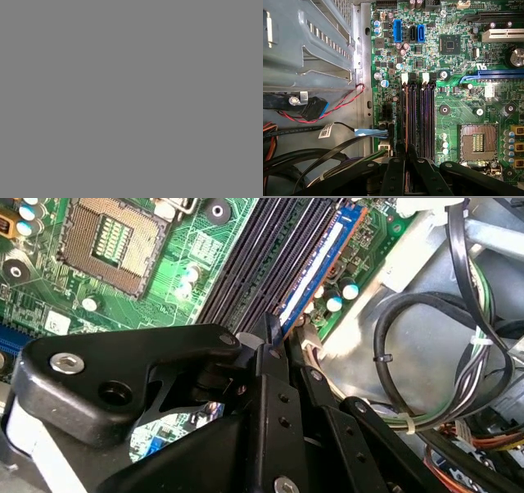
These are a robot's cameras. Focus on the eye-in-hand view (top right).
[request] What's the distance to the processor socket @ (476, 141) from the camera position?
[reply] About 7.2 in from the camera.
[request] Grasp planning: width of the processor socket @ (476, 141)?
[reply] Close to 1.6 in.
